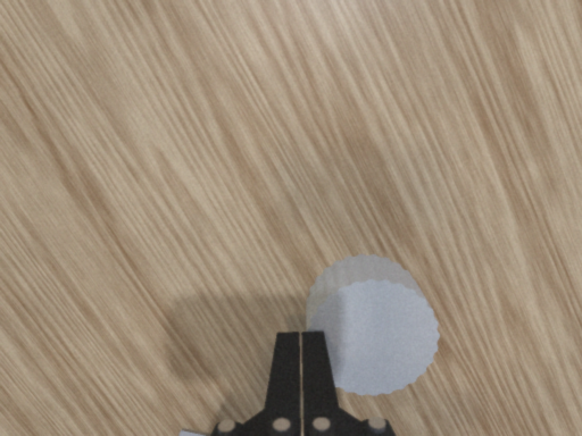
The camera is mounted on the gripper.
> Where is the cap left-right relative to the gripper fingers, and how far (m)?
Right by 0.028m.
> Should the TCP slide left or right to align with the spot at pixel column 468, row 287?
Right.
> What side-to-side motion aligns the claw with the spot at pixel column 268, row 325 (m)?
Left by 0.015m.
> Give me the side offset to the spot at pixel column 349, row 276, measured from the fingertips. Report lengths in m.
Right by 0.020m.
